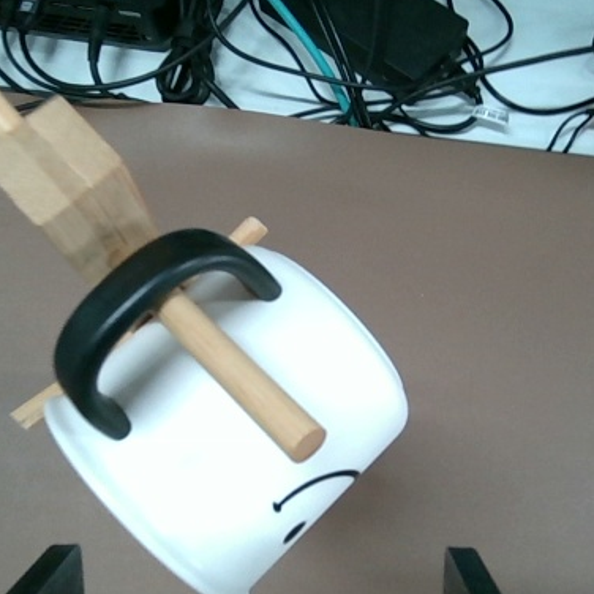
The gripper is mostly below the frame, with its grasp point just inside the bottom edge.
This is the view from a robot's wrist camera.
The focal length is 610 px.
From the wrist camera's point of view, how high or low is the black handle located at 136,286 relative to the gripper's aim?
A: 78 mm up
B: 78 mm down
A

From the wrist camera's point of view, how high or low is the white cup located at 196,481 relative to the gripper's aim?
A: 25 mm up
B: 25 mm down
A

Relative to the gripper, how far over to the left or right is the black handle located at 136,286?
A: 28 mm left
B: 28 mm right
A

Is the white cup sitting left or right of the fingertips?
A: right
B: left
B

